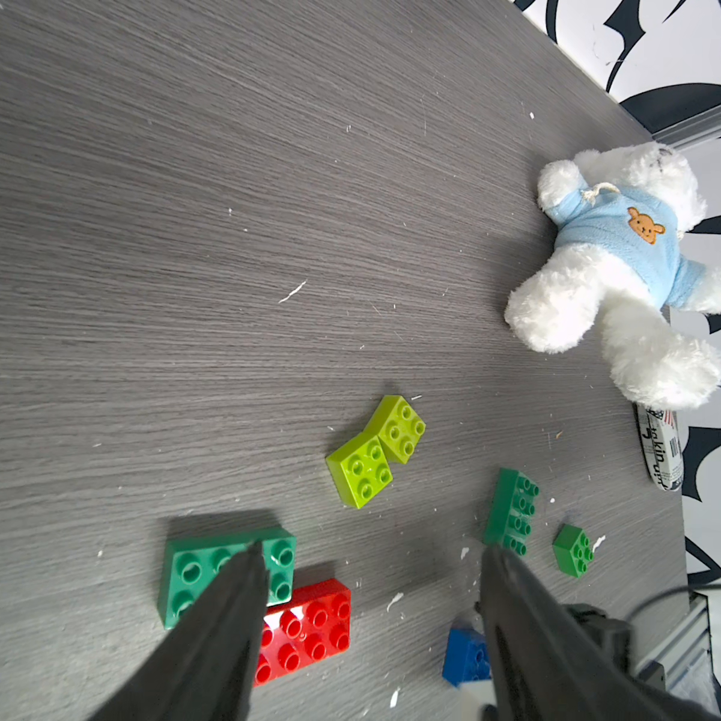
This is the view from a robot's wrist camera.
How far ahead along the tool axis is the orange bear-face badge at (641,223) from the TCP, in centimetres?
33.7 cm.
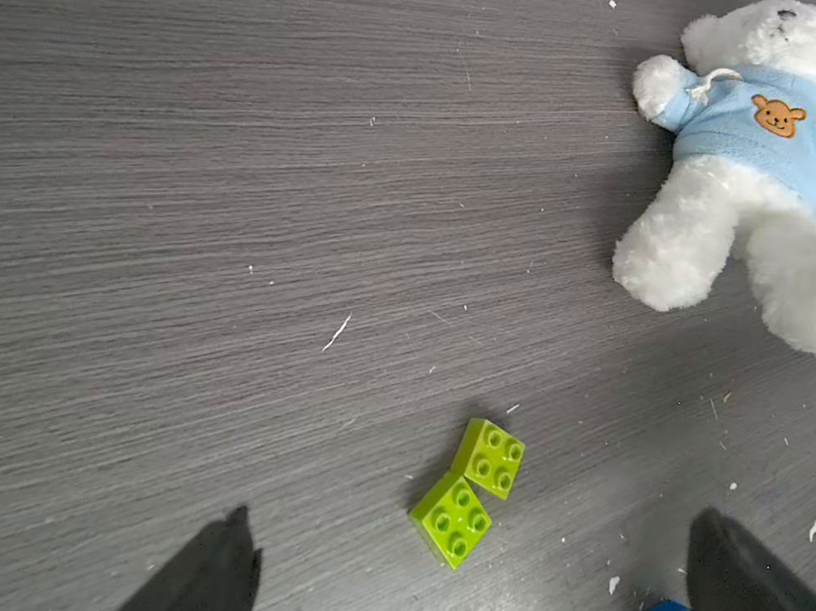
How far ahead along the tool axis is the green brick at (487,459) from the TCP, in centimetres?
16.7 cm.
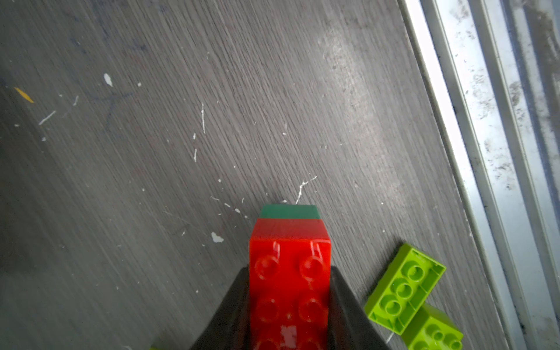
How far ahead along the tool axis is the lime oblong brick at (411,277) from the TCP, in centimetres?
3.9 cm.
